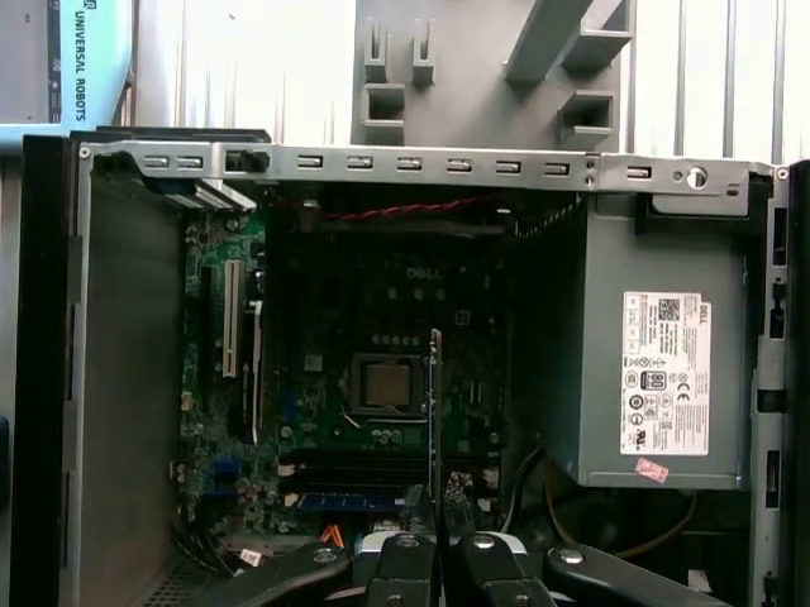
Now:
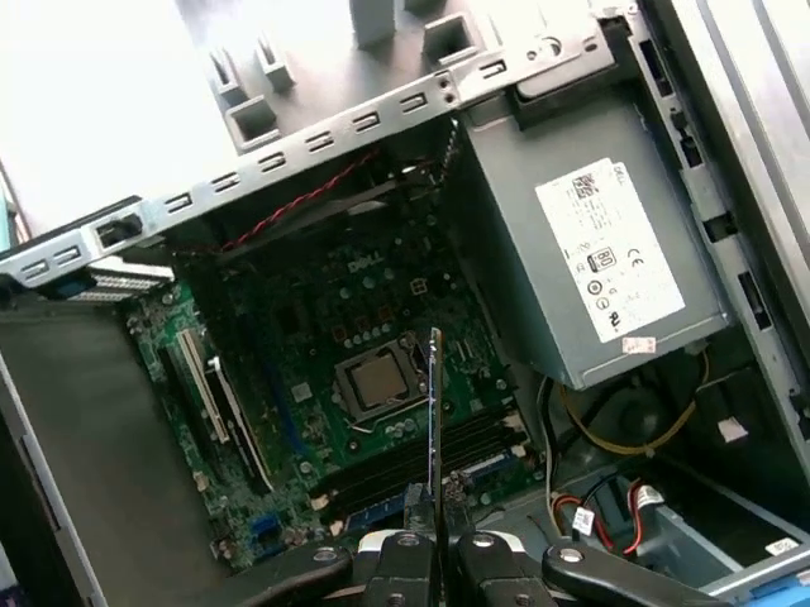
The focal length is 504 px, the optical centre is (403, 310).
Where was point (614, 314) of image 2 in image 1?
[642, 433]
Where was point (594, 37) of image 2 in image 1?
[739, 185]
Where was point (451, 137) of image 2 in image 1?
[566, 208]
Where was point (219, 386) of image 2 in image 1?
[252, 328]
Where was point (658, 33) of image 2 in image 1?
[796, 207]
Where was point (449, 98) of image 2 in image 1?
[589, 179]
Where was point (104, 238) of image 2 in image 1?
[227, 160]
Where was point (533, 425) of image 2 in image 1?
[505, 487]
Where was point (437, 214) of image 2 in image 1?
[507, 260]
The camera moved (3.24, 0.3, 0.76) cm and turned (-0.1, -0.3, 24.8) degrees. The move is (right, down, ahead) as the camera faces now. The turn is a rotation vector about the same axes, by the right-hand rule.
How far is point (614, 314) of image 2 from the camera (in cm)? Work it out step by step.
Same point in image 1: (642, 433)
Lens distortion: small
Corrected for the turn = (642, 433) rotated by (0.1, 0.3, -24.8) degrees = (675, 320)
Shift in x = 675 - 614 = 61 px
Pixels from centre = 675 - 403 = 272 px
Depth = (focal length * move right - pixels from centre * move ahead) / shift = (504 * 3.24 - 272 * 0.76) / 61 = (1632.96 - 206.72) / 61 = 1426.24 / 61 = 23.4 cm
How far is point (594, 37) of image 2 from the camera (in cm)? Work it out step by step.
Same point in image 1: (739, 185)
Lens distortion: small
Corrected for the turn = (739, 185) rotated by (0.1, 0.3, -24.8) degrees = (659, 53)
Shift in x = 659 - 594 = 65 px
Pixels from centre = 659 - 403 = 256 px
Depth = (focal length * move right - pixels from centre * move ahead) / shift = (504 * 3.24 - 256 * 0.76) / 65 = (1632.96 - 194.56) / 65 = 1438.4 / 65 = 22.1 cm
